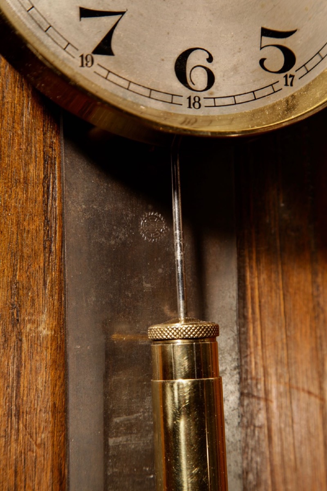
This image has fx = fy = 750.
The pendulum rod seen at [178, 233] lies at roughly 39.2 cm from the camera.
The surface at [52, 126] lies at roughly 39.2 cm from the camera.
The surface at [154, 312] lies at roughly 40.7 cm from the camera.
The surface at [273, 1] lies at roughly 37.7 cm from the camera.
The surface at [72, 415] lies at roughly 37.9 cm from the camera.
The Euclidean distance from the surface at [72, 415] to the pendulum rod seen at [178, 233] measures 10.7 cm.
